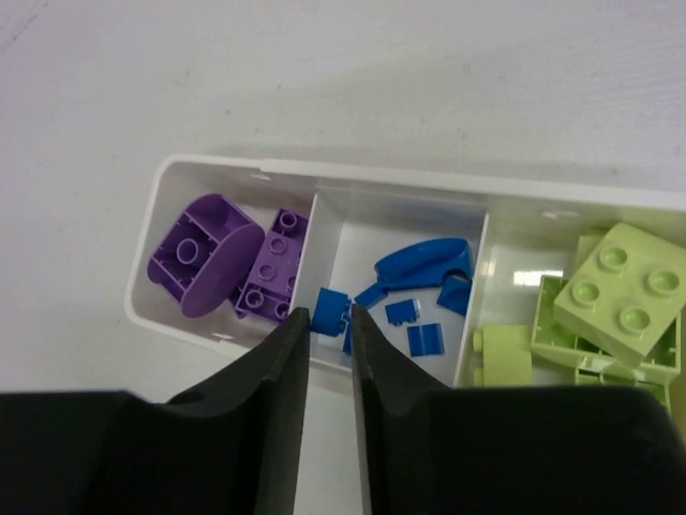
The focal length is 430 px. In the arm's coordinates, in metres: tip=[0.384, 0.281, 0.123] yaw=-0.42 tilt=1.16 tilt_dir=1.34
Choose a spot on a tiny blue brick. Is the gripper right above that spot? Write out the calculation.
Tiny blue brick: pixel (424, 338)
Spot straight below the gripper: (406, 332)
Gap right in the image ≈ 0.013 m
Gap up in the image ≈ -0.004 m
Image right, in the arm's axes = (cos(yaw), sin(yaw)) = (cos(-0.42), sin(-0.42)) = (0.913, -0.408)
Image up, in the arm's axes = (-sin(yaw), cos(yaw)) = (0.408, 0.913)
Move = gap right × image right + gap up × image up = 0.013 × (0.913, -0.408) + (-0.004) × (0.408, 0.913) = (0.010, -0.009) m
Goal = tip + move = (0.384, 0.281) + (0.010, -0.009) = (0.394, 0.272) m
Distance to move = √(0.010² + (-0.009)²) = 0.013 m
Lined up (within 0.02 m)? 0.013 < 0.02, so yes
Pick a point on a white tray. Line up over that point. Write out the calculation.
White tray: pixel (522, 225)
Spot straight below the gripper: (406, 332)
Gap right in the image ≈ 0.065 m
Gap up in the image ≈ 0.042 m
Image right, in the arm's axes = (cos(yaw), sin(yaw)) = (cos(-0.42), sin(-0.42)) = (0.913, -0.408)
Image up, in the arm's axes = (-sin(yaw), cos(yaw)) = (0.408, 0.913)
Move = gap right × image right + gap up × image up = 0.065 × (0.913, -0.408) + 0.042 × (0.408, 0.913) = (0.076, 0.012) m
Goal = tip + move = (0.384, 0.281) + (0.076, 0.012) = (0.460, 0.293) m
Distance to move = √(0.076² + 0.012²) = 0.077 m
Lined up before moving (within 0.02 m)? 0.077 ≥ 0.02, so no
